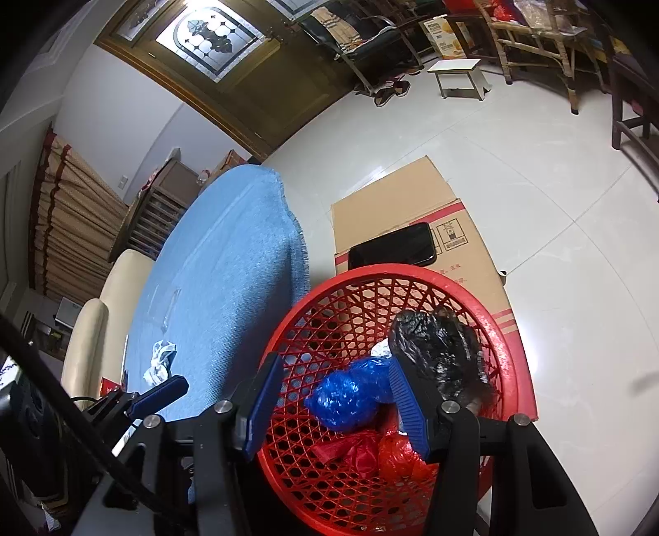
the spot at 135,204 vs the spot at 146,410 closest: The spot at 146,410.
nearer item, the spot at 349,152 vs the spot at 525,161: The spot at 525,161.
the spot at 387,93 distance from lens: 144.6cm.
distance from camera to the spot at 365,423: 23.8cm.
